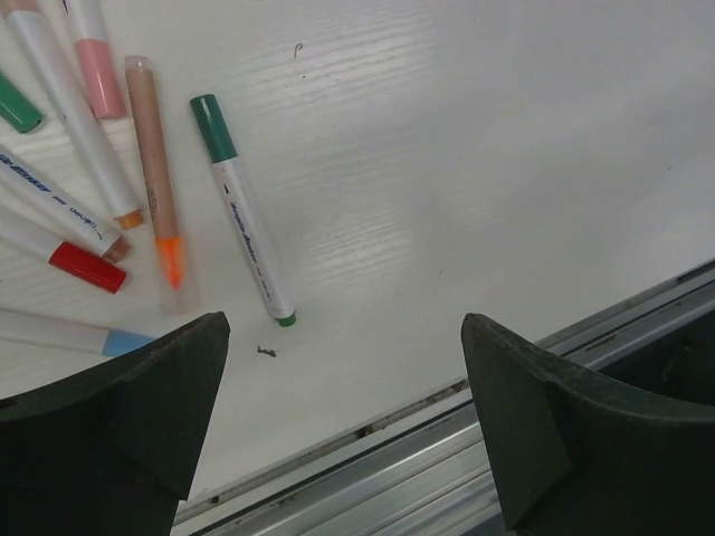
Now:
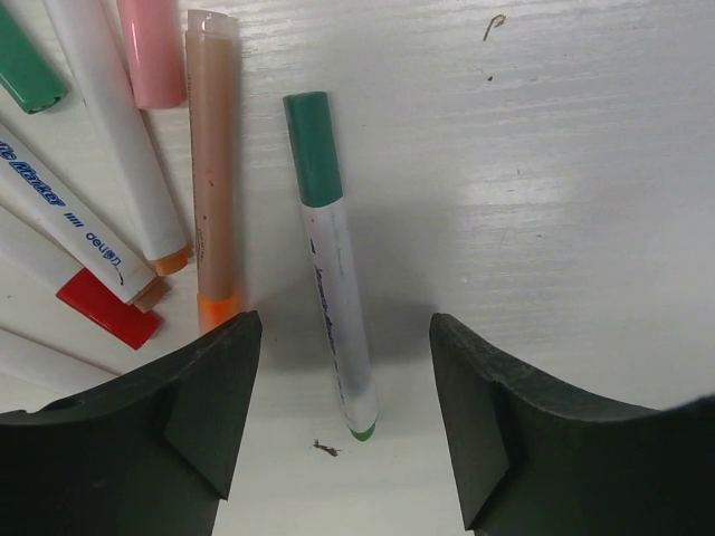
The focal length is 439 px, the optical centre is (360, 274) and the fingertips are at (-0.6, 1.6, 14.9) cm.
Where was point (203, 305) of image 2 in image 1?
[160, 243]
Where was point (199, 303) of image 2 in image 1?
[156, 243]
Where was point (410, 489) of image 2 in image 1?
[333, 364]
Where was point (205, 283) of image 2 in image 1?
[158, 226]
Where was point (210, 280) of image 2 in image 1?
[162, 223]
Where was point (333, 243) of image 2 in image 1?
[239, 184]
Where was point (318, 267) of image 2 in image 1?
[233, 201]
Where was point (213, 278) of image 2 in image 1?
[164, 220]
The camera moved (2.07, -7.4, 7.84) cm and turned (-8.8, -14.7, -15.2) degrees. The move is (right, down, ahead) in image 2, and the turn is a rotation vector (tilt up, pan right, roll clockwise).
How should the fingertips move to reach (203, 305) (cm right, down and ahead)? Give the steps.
In image 1: (160, 243)
Lens distortion: small
Corrected for the turn = (160, 243) rotated by (8.8, 14.7, 15.2) degrees = (302, 144)
Parallax in y = 144 − 305 = -161 px
Pixels from centre = 144 − 274 = -130 px
Depth = (focal length × move down − pixels from centre × move ahead) / parallax = (439 × (-7.4) − (-130) × 7.84) / (-161) = (-3248.6 − (-1019.2)) / (-161) = -2229.4 / (-161) = 13.8 cm
Right of the camera = (x − centre x) × depth / focal length = (203 − 360) × 13.8 / 439 = -4.9 cm
Down from the camera = (y − centre y) × depth / focal length = (305 − 274) × 13.8 / 439 = 1.0 cm
Offset = (right, down, depth) − fingertips = (-4.9, 1.0, 13.8) − (-0.6, 1.6, 14.9) = (-4.3, -0.6, -1.1) cm
If I closed now, would that point be between the fingertips? maybe
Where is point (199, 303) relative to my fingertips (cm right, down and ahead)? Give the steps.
In image 1: (156, 243)
Lens distortion: small
Corrected for the turn = (156, 243) rotated by (8.8, 14.7, 15.2) degrees = (299, 143)
Parallax in y = 143 − 303 = -160 px
Pixels from centre = 143 − 274 = -131 px
Depth = (focal length × move down − pixels from centre × move ahead) / parallax = (439 × (-7.4) − (-131) × 7.84) / (-160) = (-3248.6 − (-1027.04)) / (-160) = -2221.56 / (-160) = 13.9 cm
Right of the camera = (x − centre x) × depth / focal length = (199 − 360) × 13.9 / 439 = -5.1 cm
Down from the camera = (y − centre y) × depth / focal length = (303 − 274) × 13.9 / 439 = 0.9 cm
Offset = (right, down, depth) − fingertips = (-5.1, 0.9, 13.9) − (-0.6, 1.6, 14.9) = (-4.5, -0.7, -1.0) cm
If I closed now, would that point be between the fingertips? maybe
